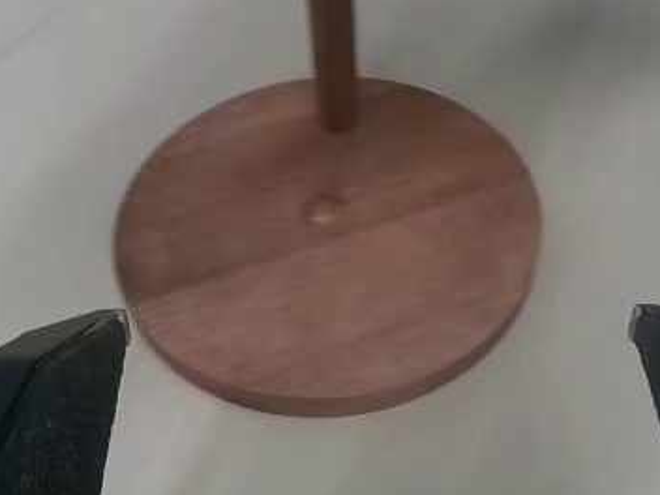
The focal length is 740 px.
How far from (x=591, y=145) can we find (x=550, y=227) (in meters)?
0.043

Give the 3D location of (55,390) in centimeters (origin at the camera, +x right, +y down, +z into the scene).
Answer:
(-2.9, 1.5, 7.6)

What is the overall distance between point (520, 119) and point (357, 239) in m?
0.088

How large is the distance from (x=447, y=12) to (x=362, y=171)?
0.359 ft

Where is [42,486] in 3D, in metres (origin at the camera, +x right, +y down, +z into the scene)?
(-0.028, 0.024, 0.071)

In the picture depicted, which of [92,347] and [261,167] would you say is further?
[261,167]

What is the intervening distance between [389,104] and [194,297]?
106mm

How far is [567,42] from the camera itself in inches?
12.08

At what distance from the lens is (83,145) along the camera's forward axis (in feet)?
0.963

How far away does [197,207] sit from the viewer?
255 millimetres

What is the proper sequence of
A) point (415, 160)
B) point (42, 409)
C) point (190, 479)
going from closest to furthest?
point (42, 409) → point (190, 479) → point (415, 160)

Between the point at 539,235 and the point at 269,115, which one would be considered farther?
the point at 269,115

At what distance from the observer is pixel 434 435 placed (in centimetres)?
20.5

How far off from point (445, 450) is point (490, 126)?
0.400ft

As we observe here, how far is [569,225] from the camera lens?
0.248 metres

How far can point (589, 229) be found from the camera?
9.69 inches

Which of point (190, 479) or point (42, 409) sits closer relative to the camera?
point (42, 409)

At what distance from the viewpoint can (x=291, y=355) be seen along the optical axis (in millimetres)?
215

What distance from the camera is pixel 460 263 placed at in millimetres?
231

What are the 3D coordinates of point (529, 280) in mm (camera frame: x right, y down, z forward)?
(61, 10, 226)

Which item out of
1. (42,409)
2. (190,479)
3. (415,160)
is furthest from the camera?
(415,160)

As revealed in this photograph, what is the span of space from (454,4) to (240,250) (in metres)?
0.162

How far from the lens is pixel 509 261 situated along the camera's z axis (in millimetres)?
230
